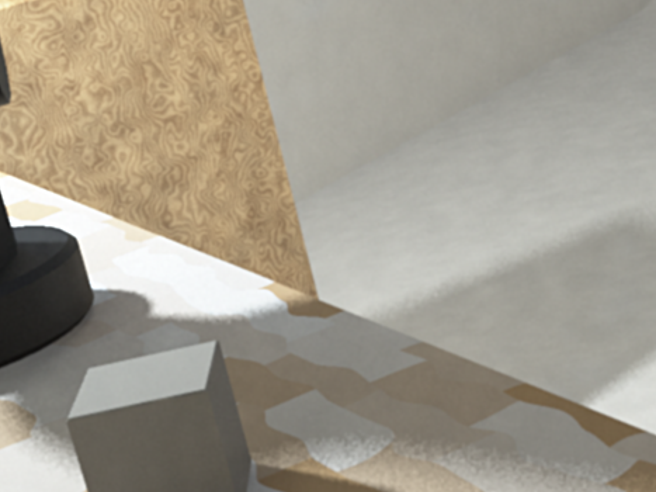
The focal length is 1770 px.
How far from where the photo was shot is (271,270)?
2239mm

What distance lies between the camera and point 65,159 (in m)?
2.095

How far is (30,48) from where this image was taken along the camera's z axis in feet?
6.745

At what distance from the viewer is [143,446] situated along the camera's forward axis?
552 millimetres

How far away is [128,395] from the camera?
1.828 feet

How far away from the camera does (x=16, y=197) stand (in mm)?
1097

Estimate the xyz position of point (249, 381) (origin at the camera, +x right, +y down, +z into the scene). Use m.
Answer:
(-0.030, 0.052, 0.679)

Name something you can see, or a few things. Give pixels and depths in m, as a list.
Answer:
- block (160,444): 0.552 m

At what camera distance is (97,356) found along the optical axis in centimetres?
75.4

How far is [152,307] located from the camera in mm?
803
